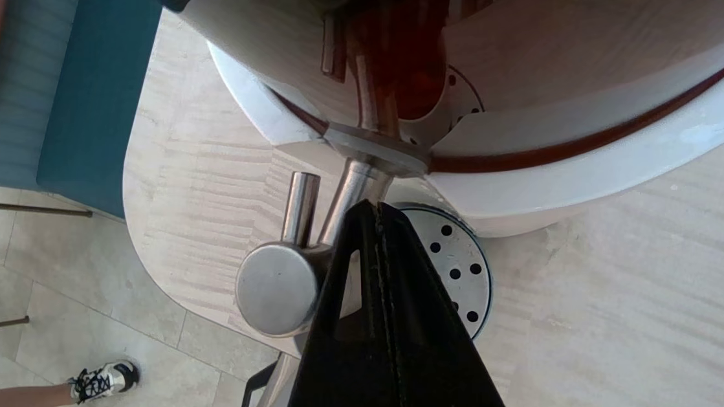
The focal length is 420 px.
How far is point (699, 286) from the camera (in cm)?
27.4
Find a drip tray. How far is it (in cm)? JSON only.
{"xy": [459, 258], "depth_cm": 28.9}
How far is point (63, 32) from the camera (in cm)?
91.9
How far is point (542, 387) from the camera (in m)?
0.31
